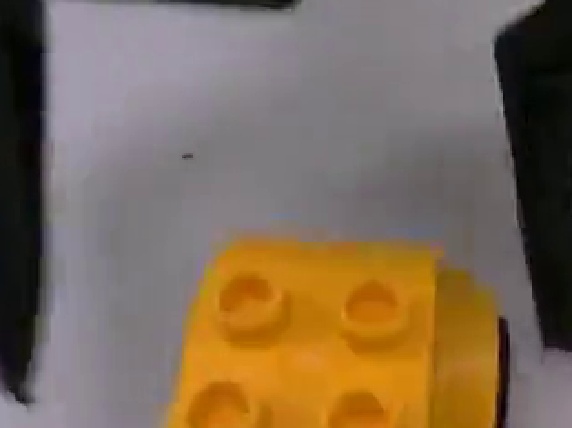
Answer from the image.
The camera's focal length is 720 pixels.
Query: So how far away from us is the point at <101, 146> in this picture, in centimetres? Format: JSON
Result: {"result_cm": 21.1}
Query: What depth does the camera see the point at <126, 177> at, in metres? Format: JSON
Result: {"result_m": 0.202}
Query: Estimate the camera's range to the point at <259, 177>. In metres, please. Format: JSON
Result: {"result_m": 0.196}
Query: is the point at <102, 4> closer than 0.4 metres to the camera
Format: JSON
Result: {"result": true}
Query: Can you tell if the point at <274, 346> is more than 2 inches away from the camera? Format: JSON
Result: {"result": true}
